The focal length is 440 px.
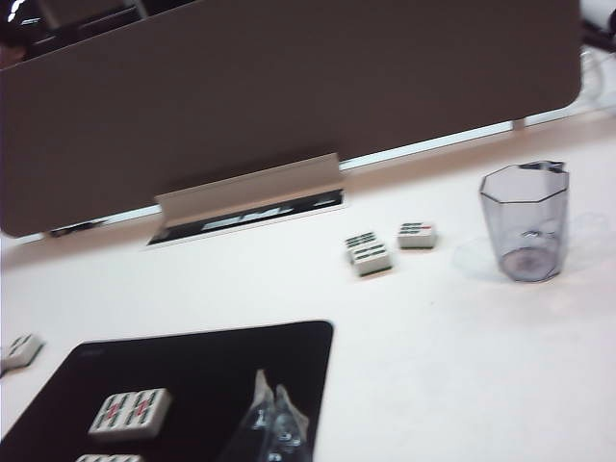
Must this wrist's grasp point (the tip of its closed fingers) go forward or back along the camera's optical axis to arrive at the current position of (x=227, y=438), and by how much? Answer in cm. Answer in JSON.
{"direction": "forward", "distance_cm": 30.0}

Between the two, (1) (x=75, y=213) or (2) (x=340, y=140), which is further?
(1) (x=75, y=213)

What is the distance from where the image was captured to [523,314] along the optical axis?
1.385 ft

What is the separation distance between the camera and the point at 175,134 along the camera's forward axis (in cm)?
81.8

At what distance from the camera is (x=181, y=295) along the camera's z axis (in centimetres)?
63.3

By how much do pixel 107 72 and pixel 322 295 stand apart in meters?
0.56

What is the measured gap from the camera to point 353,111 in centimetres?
76.2

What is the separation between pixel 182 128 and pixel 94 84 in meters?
0.17

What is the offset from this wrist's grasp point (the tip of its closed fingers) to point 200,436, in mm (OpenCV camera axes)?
(-95, 154, 311)

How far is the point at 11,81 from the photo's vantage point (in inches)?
31.10

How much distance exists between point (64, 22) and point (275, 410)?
1.23 meters

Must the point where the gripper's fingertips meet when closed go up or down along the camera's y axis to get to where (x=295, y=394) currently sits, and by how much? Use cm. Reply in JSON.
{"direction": "down", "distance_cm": 11.9}

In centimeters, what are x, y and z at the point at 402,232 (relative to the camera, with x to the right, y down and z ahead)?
(11.5, 0.4, 56.4)

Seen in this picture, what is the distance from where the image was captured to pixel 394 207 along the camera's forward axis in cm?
67.0

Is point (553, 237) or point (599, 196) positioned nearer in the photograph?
point (553, 237)

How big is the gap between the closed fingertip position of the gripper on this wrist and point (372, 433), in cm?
30.3

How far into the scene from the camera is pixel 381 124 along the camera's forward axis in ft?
2.53

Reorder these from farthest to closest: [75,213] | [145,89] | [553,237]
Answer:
[75,213] > [145,89] > [553,237]

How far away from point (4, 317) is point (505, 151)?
34.43 inches

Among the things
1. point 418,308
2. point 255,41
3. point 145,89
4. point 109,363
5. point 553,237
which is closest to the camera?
point 553,237

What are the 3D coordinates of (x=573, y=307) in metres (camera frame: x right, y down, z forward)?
(0.243, 0.073, 0.412)

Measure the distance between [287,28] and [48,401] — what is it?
61.5 centimetres

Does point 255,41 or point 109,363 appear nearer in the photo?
point 109,363

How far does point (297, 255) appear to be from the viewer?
633 mm

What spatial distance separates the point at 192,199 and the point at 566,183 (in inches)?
25.84

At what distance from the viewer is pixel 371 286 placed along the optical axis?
20.72 inches

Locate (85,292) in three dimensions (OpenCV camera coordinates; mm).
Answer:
(-377, 103, 726)
